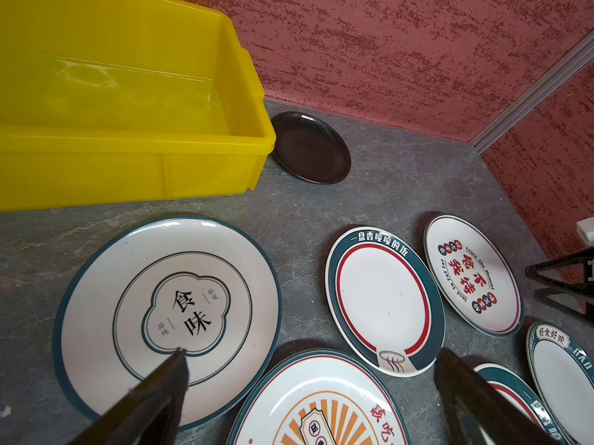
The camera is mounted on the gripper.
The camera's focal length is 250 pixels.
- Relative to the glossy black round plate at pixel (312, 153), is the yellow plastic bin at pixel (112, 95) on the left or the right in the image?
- Left
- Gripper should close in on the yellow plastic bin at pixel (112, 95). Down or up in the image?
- Up
